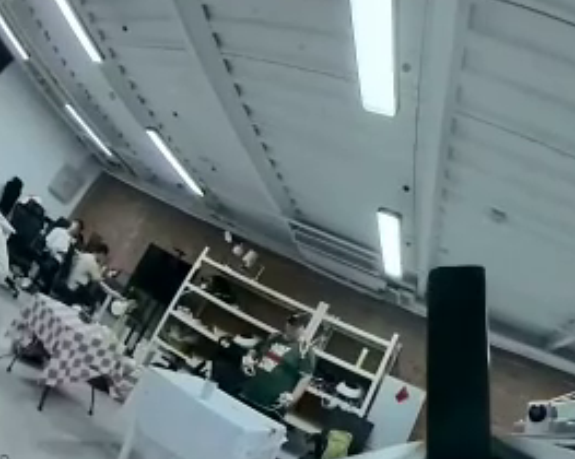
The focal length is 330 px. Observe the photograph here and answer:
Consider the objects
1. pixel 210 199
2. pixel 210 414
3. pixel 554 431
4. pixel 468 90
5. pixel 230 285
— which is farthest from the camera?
pixel 210 199

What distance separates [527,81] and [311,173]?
2.555 metres

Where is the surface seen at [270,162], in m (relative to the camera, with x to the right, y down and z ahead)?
(-0.214, -0.758, 4.076)

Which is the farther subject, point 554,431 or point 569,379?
point 569,379

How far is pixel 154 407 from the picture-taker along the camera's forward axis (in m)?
2.108

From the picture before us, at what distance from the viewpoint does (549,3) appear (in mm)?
1040

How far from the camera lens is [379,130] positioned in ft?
8.231

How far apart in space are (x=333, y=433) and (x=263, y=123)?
3202 millimetres

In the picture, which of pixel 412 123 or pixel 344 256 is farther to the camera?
pixel 344 256

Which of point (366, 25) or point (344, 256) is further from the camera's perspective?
point (344, 256)

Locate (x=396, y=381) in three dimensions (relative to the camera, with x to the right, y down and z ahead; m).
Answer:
(1.191, 1.836, 3.617)

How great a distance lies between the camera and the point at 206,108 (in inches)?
152.92

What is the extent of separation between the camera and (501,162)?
1.919 metres

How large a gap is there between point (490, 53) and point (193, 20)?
2184 millimetres

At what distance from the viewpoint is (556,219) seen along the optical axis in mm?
1912

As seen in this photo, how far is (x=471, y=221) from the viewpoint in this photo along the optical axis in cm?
265.8

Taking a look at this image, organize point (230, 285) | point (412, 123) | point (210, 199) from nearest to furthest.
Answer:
1. point (412, 123)
2. point (230, 285)
3. point (210, 199)

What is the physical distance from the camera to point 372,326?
447.1 centimetres

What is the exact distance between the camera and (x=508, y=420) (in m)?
3.233

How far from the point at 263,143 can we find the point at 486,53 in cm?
266.0

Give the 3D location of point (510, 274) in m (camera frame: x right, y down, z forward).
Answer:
(2.272, 0.437, 2.905)

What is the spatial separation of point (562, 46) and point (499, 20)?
336mm

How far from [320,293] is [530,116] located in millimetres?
3899
